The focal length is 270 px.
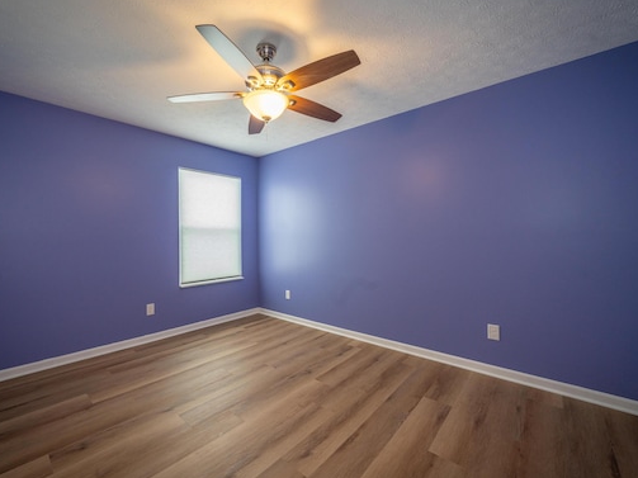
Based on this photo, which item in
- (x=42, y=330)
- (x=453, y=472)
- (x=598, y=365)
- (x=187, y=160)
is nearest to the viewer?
(x=453, y=472)

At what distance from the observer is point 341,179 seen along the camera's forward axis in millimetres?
3391

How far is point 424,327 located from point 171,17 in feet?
10.3

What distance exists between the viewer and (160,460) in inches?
56.6

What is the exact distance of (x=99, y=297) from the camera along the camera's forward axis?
274 centimetres

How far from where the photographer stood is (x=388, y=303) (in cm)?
303

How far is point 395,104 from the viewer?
270 centimetres

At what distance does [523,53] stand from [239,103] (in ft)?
7.45

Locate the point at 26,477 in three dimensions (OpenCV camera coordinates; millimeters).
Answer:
(-1481, 1202, 1310)

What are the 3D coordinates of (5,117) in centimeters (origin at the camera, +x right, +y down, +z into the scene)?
(-273, -106, 223)

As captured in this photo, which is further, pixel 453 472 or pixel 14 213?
pixel 14 213

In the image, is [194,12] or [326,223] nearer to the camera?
[194,12]

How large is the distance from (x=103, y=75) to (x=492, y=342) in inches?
153

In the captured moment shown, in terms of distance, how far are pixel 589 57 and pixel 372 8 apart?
173 centimetres

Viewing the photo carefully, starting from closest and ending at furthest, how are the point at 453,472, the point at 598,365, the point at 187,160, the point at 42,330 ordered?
the point at 453,472
the point at 598,365
the point at 42,330
the point at 187,160

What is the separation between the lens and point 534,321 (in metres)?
2.25

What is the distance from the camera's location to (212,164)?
147 inches

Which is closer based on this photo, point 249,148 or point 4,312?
point 4,312

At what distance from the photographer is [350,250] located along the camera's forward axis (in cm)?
333

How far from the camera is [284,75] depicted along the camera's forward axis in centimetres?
167

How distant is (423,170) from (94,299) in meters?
3.63

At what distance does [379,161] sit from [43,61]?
116 inches

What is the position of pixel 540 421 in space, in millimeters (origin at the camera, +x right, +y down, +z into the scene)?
(1426, 1180, 1838)
